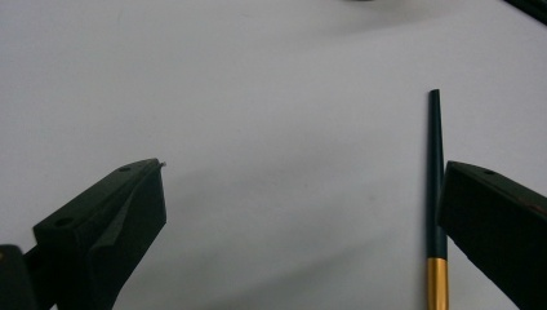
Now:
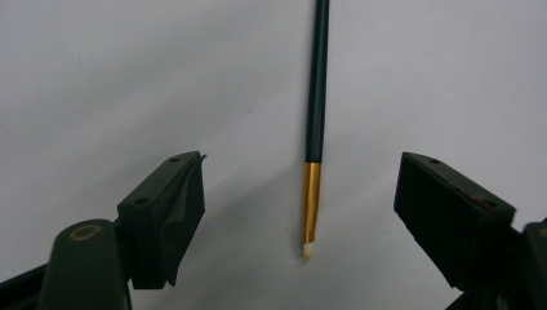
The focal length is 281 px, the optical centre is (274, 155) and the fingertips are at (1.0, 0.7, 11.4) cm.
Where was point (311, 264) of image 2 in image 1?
out of view
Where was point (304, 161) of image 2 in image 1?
[426, 256]
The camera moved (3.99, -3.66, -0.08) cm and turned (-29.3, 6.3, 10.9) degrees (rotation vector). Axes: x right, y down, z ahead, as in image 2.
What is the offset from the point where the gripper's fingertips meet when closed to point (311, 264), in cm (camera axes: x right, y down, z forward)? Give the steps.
Same point in image 1: out of view, so can't triangulate
Estimated depth: about 12.8 cm
Right of the camera = (x - centre x) * depth / focal length = (311 - 274) * 12.8 / 281 = 1.7 cm
Down from the camera = (y - centre y) * depth / focal length = (264 - 155) * 12.8 / 281 = 5.0 cm
From the fingertips = (right, down, depth) - fingertips = (1.7, 5.0, 12.8) - (1.0, 0.7, 11.4) = (0.7, 4.3, 1.4) cm
Between the fingers? no
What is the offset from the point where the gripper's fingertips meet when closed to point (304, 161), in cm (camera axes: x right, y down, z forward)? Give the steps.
Same point in image 1: (426, 256)
Lens distortion: small
Corrected for the turn = (426, 256) rotated by (29.3, -6.3, -10.9) degrees = (387, 82)
Disparity in x = 387 - 304 = 83 px
Pixels from centre = 387 - 274 = 113 px
Depth = (focal length * move right - pixels from centre * move ahead) / disparity = (281 * 3.99 - 113 * (-0.08)) / 83 = (1121.19 - (-9.04)) / 83 = 1130.23 / 83 = 13.6 cm
Right of the camera = (x - centre x) * depth / focal length = (304 - 274) * 13.6 / 281 = 1.5 cm
Down from the camera = (y - centre y) * depth / focal length = (161 - 155) * 13.6 / 281 = 0.3 cm
From the fingertips = (right, down, depth) - fingertips = (1.5, 0.3, 13.6) - (1.0, 0.7, 11.4) = (0.5, -0.4, 2.2) cm
Between the fingers? no
